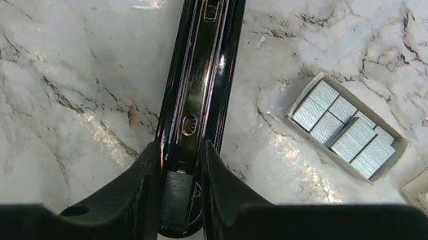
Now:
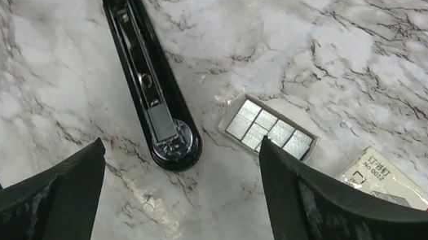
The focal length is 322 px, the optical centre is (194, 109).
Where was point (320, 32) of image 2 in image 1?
[417, 1]
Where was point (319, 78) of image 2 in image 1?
[407, 62]
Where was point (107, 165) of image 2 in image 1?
[123, 146]
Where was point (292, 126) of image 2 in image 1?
[374, 122]
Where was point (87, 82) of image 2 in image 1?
[90, 22]
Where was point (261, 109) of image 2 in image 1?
[338, 95]
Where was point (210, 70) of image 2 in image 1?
[273, 31]
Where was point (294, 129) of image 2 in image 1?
[375, 126]
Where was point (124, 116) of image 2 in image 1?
[148, 80]
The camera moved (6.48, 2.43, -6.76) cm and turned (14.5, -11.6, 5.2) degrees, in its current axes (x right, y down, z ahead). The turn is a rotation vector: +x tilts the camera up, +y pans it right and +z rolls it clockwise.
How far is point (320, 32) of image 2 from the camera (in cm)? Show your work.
In image 1: (417, 1)
Lens distortion: small
With the camera's turn undone = (417, 1) rotated by (-14.5, 11.6, -5.2) degrees = (502, 51)
Shift in x = 502 − 320 = 182 px
Pixels from centre = 502 − 194 = 308 px
Depth = (focal length × move right − pixels from centre × move ahead) ÷ shift = (322 × 6.48 − 308 × (-6.76)) ÷ 182 = (2086.56 − (-2082.08)) ÷ 182 = 4168.64 ÷ 182 = 22.9 cm
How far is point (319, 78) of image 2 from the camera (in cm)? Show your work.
In image 1: (407, 62)
Lens distortion: small
With the camera's turn undone = (407, 62) rotated by (-14.5, 11.6, -5.2) degrees = (510, 118)
Shift in x = 510 − 319 = 191 px
Pixels from centre = 510 − 194 = 316 px
Depth = (focal length × move right − pixels from centre × move ahead) ÷ shift = (322 × 6.48 − 316 × (-6.76)) ÷ 191 = (2086.56 − (-2136.16)) ÷ 191 = 4222.72 ÷ 191 = 22.1 cm
